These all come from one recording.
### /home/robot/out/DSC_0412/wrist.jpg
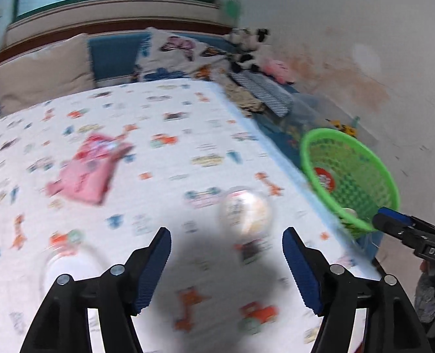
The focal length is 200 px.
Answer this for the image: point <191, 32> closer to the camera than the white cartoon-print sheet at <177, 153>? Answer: nope
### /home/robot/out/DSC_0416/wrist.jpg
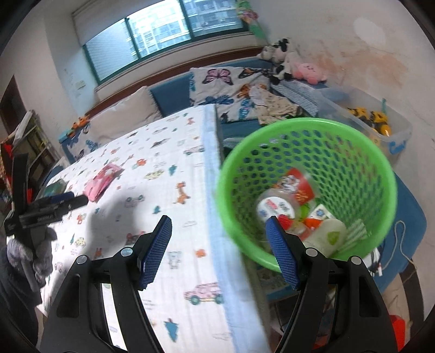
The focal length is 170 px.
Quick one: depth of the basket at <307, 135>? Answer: about 29 centimeters
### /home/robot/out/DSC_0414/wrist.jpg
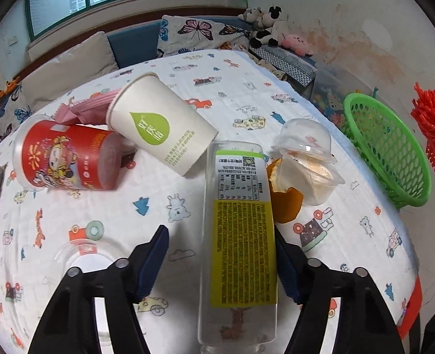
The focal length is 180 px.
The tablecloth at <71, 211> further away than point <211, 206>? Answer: yep
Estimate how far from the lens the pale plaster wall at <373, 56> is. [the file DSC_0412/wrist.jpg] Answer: about 63 centimeters
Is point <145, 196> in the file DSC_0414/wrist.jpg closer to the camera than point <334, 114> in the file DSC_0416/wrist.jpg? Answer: yep
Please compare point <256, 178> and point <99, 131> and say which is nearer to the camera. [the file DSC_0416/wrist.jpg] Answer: point <256, 178>
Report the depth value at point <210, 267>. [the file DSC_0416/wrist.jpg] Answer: about 18 centimeters
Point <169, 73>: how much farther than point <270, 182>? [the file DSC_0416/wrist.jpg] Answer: about 93 centimeters
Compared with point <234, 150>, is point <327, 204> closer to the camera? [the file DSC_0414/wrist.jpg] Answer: nope
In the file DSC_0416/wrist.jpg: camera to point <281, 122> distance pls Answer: about 29 centimeters
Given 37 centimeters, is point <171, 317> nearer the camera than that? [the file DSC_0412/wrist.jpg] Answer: yep
